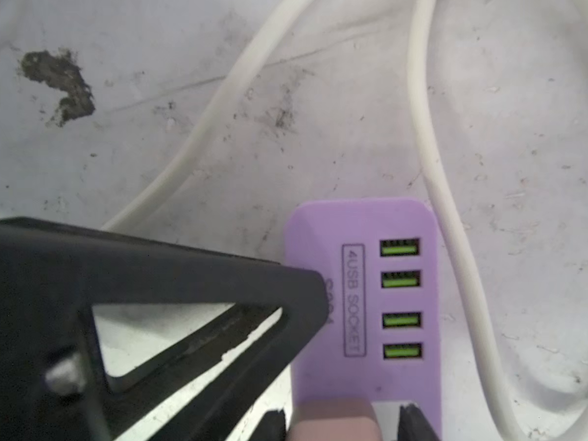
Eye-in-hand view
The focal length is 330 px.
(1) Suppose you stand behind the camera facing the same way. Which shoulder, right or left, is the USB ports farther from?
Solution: left
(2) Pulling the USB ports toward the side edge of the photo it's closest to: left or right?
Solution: right
